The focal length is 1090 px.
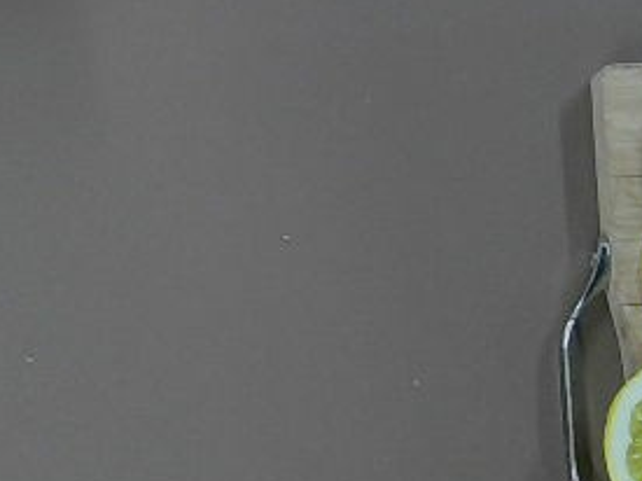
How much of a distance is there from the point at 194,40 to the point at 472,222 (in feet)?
0.399

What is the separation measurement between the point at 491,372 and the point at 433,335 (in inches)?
0.96

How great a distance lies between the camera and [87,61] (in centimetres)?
39.9

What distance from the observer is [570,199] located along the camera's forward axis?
39.3 cm

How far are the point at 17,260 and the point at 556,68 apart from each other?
20.8cm

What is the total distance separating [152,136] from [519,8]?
5.62 inches

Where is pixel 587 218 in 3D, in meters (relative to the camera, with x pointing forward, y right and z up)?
(0.392, 0.095, 0.008)

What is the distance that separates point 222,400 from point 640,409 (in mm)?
142

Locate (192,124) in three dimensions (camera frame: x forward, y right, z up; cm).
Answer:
(39.6, -4.7, 4.2)

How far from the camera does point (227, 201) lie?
39.3 cm

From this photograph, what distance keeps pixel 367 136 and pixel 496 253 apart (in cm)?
6.3

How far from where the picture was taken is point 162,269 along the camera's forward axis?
39.0 centimetres

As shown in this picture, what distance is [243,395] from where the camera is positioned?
38.5 centimetres

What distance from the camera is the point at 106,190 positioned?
0.393 meters

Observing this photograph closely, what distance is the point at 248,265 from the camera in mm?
390

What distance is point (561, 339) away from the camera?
1.263 ft

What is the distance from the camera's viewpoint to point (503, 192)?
0.393m

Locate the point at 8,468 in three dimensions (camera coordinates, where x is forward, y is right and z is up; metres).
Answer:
(0.382, -0.110, -0.080)
